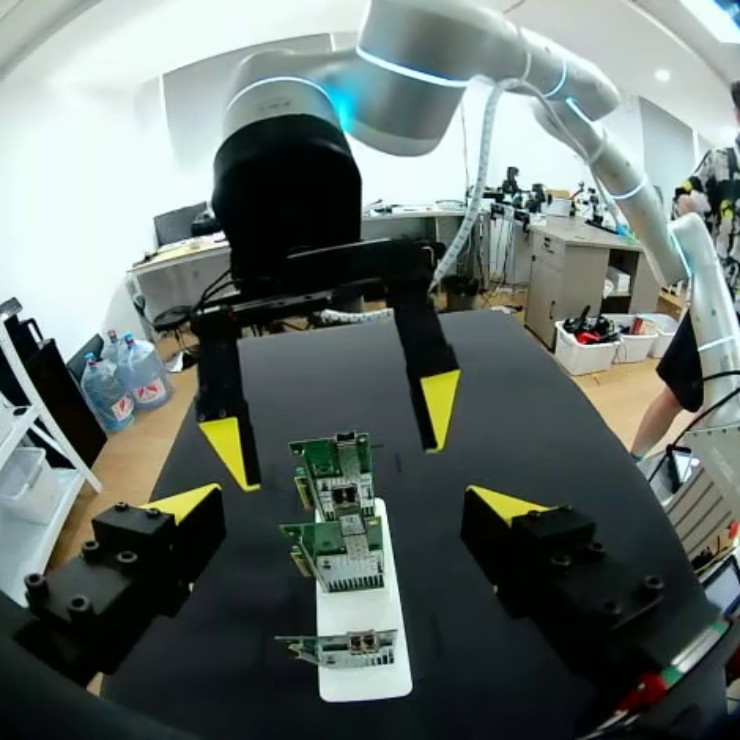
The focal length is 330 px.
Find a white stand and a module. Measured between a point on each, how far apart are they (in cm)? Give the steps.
White stand: pixel (366, 610), depth: about 25.3 cm
Module: pixel (328, 473), depth: about 27.5 cm
Offset in the image plane: about 14.4 cm
Depth offset = 27.5 - 25.3 = 2.2 cm
Distance = sqrt(offset in the image plane^2 + depth offset^2) = sqrt(14.4^2 + 2.2^2) = 14.6 cm
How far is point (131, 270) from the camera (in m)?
2.28
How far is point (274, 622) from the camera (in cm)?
25.1
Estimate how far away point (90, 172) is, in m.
1.68
